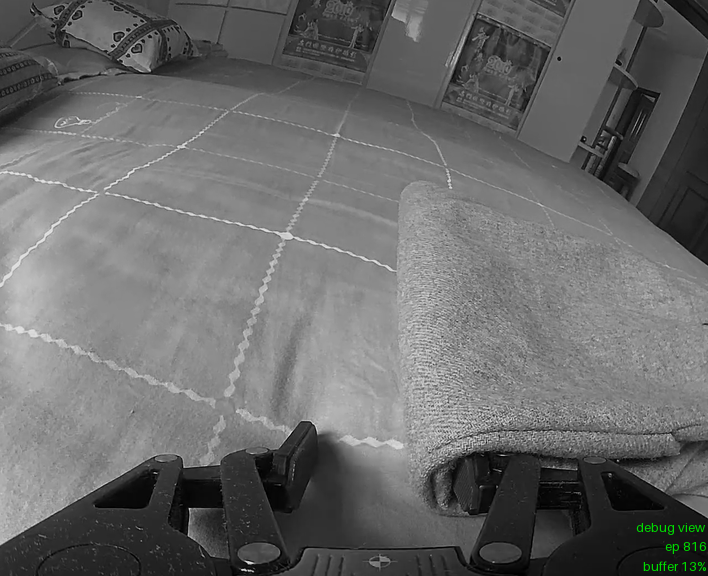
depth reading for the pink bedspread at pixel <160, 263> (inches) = 8.5
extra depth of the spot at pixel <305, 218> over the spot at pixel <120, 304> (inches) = 5.0
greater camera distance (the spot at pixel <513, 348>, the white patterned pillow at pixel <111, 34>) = white patterned pillow at pixel <111, 34>
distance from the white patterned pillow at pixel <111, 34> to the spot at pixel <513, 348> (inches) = 37.8
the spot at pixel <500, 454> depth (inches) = 4.3
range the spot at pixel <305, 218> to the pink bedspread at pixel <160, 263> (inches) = 4.9
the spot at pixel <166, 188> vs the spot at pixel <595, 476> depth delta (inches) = 8.6
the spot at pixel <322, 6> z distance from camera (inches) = 60.6
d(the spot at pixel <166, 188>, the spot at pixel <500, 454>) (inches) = 11.7
